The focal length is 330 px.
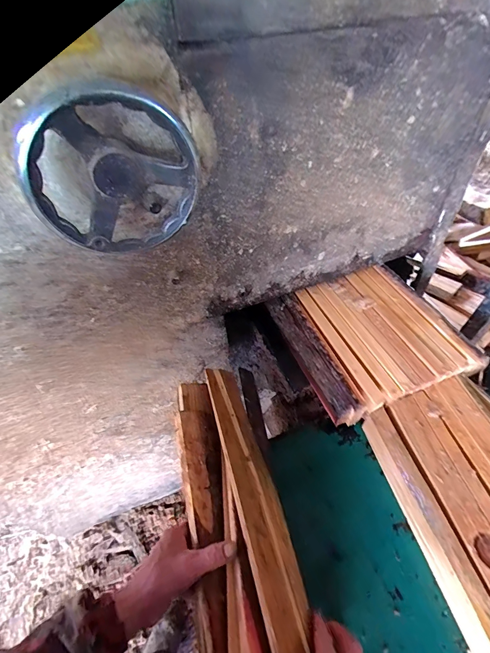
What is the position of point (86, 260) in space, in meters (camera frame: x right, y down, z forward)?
(-0.203, -0.084, 0.417)

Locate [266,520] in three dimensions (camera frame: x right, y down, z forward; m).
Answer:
(0.028, 0.248, 0.416)

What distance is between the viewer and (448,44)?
390mm

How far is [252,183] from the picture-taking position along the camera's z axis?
0.429 meters

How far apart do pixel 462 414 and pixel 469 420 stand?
0.039 ft

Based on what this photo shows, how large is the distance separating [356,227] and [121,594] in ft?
1.966

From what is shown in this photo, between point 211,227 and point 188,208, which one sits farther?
point 211,227

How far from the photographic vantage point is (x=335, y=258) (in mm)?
593

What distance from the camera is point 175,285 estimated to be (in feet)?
1.654

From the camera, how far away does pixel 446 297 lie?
1.031 metres

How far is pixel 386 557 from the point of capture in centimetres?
44.7

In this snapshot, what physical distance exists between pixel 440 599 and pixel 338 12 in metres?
0.689

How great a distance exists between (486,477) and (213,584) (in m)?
0.381

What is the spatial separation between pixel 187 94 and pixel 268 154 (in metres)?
0.118

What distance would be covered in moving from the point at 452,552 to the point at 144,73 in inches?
24.66

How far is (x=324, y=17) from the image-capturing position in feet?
1.062

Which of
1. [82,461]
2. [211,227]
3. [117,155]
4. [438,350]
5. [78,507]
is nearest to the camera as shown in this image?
[117,155]

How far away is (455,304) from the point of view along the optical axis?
1.024m

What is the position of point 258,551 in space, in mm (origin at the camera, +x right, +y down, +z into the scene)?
(16, 271, 391)

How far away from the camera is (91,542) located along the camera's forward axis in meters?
1.098

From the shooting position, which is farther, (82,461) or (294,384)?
(82,461)

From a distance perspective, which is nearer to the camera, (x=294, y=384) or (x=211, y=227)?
(x=211, y=227)

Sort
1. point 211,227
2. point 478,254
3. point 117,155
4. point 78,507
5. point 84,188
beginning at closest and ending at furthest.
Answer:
1. point 117,155
2. point 84,188
3. point 211,227
4. point 78,507
5. point 478,254
